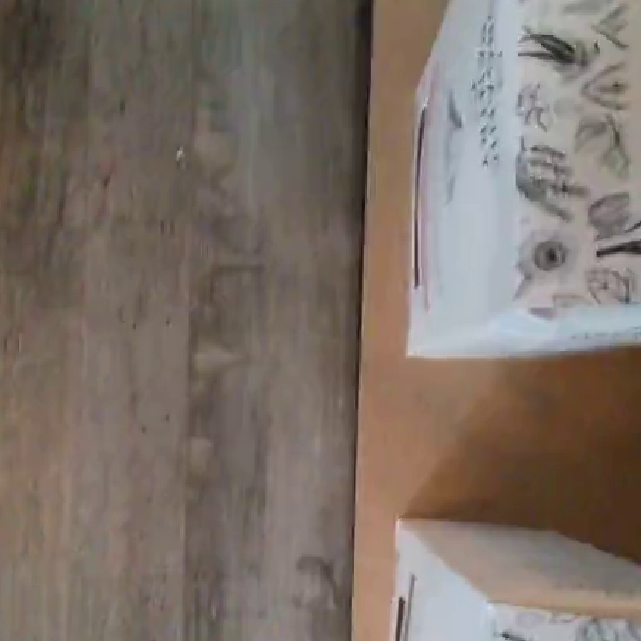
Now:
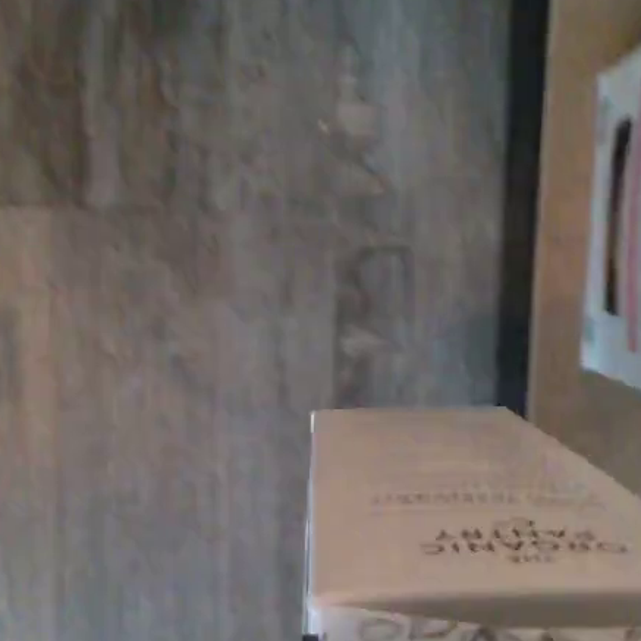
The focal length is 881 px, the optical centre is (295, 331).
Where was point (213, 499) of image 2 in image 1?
[58, 517]
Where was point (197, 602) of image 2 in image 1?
[35, 629]
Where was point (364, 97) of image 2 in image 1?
[220, 129]
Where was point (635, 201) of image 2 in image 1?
[425, 169]
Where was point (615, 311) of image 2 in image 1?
[418, 282]
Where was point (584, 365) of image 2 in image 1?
[408, 353]
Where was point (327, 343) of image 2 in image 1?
[180, 358]
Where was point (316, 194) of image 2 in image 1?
[171, 215]
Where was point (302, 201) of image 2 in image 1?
[158, 221]
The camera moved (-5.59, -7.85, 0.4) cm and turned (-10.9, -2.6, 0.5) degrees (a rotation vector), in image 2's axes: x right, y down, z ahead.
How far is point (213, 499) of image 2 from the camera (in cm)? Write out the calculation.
In image 1: (58, 517)
Lens distortion: small
Corrected for the turn = (58, 517) rotated by (10.9, 2.6, -0.5) degrees = (106, 347)
Disparity in y = 347 - 499 = -152 px
Pixels from centre = 347 - 331 = 16 px
Depth = (focal length · move down - pixels from centre · move ahead) / disparity = (881 · (-7.85) - 16 · 0.4) / (-152) = (-6915.85 - 6.4) / (-152) = -6922.25 / (-152) = 45.5 cm
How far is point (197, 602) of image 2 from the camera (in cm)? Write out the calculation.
In image 1: (35, 629)
Lens distortion: small
Corrected for the turn = (35, 629) rotated by (10.9, 2.6, -0.5) degrees = (90, 451)
Disparity in y = 451 - 602 = -151 px
Pixels from centre = 451 - 331 = 120 px
Depth = (focal length · move down - pixels from centre · move ahead) / disparity = (881 · (-7.85) - 120 · 0.4) / (-151) = (-6915.85 - 48) / (-151) = -6963.85 / (-151) = 46.1 cm
